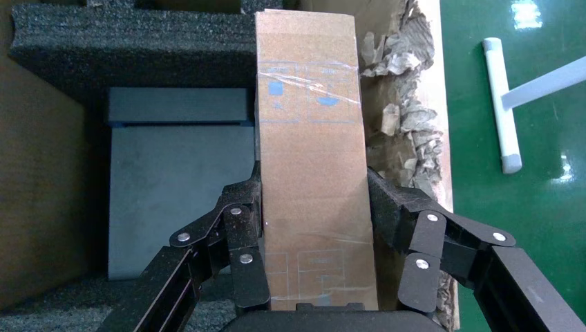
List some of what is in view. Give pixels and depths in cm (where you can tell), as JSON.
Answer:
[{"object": "big box", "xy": [408, 124]}, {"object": "dark grey slab", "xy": [179, 179], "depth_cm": 36.2}, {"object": "black foam", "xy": [130, 41], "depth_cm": 27.4}]

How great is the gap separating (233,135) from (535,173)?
132.4 cm

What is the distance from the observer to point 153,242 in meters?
0.354

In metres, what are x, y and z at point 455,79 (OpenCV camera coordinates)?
(0.628, -0.349, 1.169)

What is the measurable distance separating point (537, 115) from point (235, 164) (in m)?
1.366

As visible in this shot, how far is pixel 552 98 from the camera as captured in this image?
1.227 metres

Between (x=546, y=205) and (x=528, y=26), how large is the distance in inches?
29.15

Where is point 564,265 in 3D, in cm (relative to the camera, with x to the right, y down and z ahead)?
(108.6, 38.9, 120.2)

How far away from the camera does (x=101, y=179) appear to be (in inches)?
16.44

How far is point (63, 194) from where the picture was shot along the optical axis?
34.2cm

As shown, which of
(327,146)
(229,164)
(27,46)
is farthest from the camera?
(229,164)

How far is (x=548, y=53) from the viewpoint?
49.41 inches

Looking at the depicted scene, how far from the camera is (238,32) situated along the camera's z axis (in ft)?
0.953

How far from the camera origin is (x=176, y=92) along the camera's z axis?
1.157 feet

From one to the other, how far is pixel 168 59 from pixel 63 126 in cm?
16.1

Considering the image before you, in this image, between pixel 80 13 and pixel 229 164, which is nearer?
pixel 80 13

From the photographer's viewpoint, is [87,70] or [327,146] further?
[87,70]

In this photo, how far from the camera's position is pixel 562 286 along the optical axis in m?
1.197
